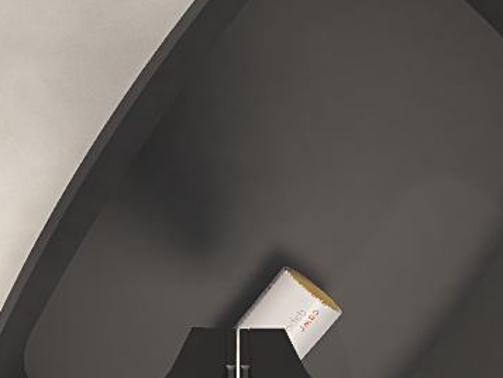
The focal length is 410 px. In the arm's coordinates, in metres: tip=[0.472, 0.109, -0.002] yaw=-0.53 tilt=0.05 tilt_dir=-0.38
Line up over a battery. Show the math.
Battery: at (290, 313)
Where the gripper would land: (229, 285)
Error right in the picture ≈ 0.019 m
Error up in the picture ≈ -0.002 m
Picture right, in the arm's axes = (cos(yaw), sin(yaw)) = (cos(-0.53), sin(-0.53)) = (0.863, -0.506)
Picture up, in the arm's axes = (-sin(yaw), cos(yaw)) = (0.506, 0.863)
Move = error right × picture right + error up × picture up = 0.019 × (0.863, -0.506) + (-0.002) × (0.506, 0.863) = (0.015, -0.011) m
Target = tip + move = (0.472, 0.109) + (0.015, -0.011) = (0.487, 0.098) m
Distance to move = √(0.015² + (-0.011)²) = 0.019 m
Lined up before the move (within 0.02 m)? 0.019 < 0.02, so yes
